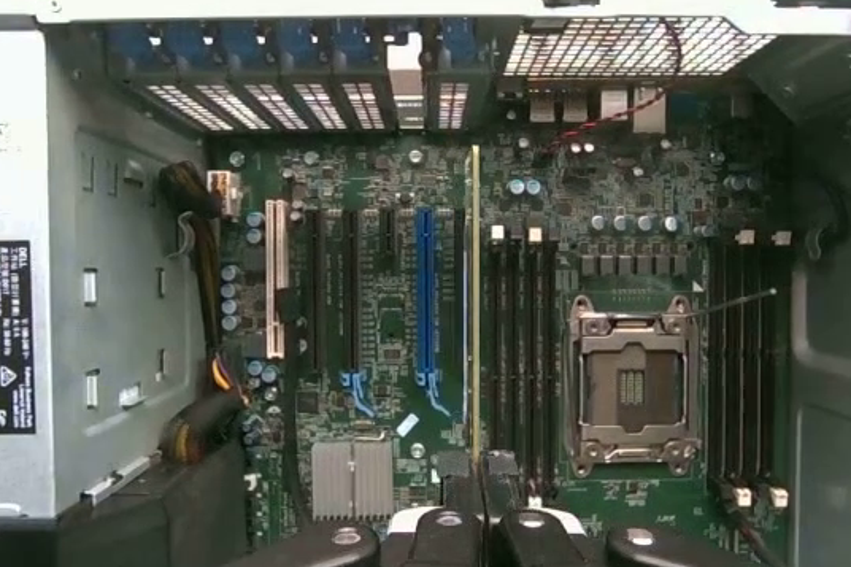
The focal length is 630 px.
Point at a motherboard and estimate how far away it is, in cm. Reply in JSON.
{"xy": [523, 288], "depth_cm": 35.0}
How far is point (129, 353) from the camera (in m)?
0.26
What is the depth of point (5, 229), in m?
0.20
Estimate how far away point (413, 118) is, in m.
0.32
